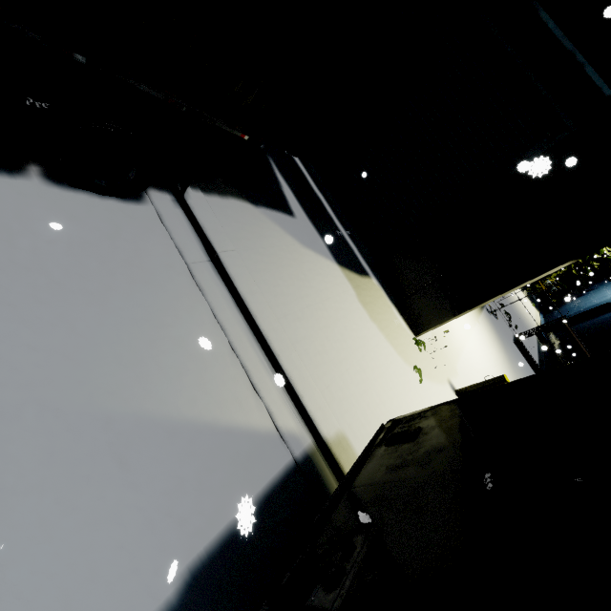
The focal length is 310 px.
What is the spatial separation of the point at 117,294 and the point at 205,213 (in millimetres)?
1847

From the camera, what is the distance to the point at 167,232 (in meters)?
4.41

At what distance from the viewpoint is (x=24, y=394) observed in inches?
102

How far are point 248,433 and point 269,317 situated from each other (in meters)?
1.60

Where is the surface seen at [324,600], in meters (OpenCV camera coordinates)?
(0.10, 1.64, 1.70)

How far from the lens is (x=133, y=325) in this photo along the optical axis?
346cm

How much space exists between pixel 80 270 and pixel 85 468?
2017mm

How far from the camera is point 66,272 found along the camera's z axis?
3254 mm

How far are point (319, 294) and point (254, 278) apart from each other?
143 centimetres

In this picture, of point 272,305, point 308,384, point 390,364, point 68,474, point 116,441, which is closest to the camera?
point 68,474

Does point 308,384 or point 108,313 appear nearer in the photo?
point 108,313

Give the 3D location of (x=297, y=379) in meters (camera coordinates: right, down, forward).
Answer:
(-0.11, 1.03, 4.25)

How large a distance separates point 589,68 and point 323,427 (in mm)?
6896

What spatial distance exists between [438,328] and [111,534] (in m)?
8.81

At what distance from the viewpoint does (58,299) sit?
10.2 ft

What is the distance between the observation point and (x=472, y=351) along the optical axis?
400 inches

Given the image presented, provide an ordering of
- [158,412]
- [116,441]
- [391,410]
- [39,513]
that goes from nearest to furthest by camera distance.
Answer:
[39,513]
[116,441]
[158,412]
[391,410]

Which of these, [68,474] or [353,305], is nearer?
[68,474]

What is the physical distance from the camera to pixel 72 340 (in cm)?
301

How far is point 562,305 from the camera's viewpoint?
1028 inches

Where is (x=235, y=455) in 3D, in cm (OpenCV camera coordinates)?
(-80, 171, 348)

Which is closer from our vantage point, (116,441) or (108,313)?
(116,441)

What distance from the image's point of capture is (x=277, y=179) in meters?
6.80
